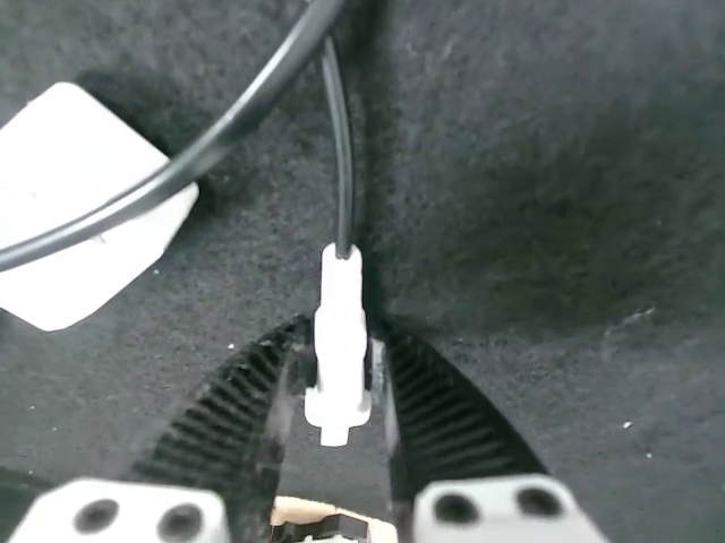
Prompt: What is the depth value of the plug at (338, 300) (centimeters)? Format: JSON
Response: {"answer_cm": 10.9}

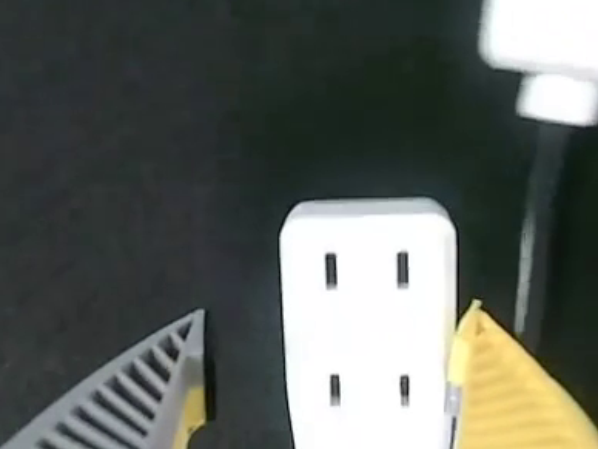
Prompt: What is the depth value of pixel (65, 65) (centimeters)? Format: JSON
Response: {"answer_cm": 13.8}

